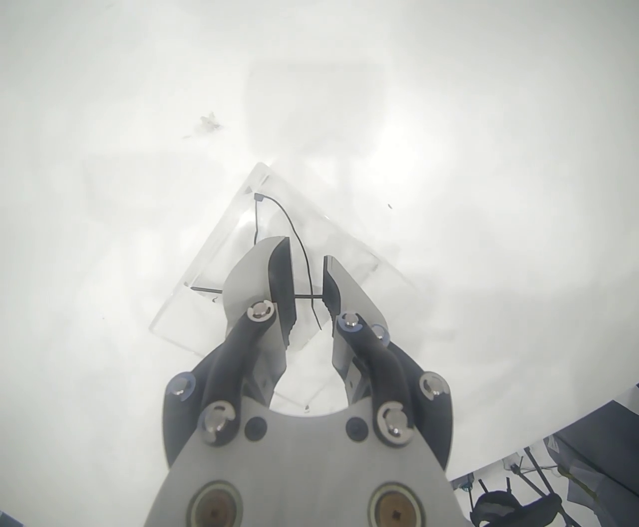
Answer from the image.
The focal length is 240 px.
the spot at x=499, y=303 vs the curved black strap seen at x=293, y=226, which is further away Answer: Measured from the camera, the farther of the spot at x=499, y=303 and the curved black strap seen at x=293, y=226 is the spot at x=499, y=303.
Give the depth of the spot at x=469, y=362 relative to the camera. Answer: The spot at x=469, y=362 is at a depth of 19.5 cm.
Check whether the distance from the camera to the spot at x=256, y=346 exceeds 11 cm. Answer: No
